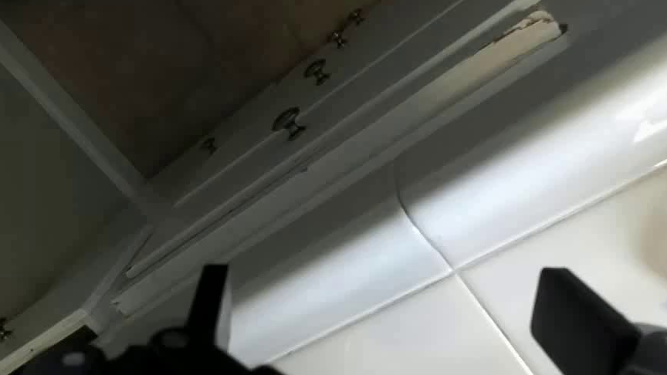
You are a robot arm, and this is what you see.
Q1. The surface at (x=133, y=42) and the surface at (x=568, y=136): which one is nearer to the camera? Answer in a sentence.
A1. It looks like the surface at (x=568, y=136) is nearer.

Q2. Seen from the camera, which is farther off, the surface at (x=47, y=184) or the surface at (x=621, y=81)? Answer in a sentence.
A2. I think the surface at (x=47, y=184).

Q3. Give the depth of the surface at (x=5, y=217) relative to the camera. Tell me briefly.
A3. About 966 mm.

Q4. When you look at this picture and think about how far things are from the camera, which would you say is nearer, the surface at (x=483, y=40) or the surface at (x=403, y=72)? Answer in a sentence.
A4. The surface at (x=483, y=40) is nearer the lens.

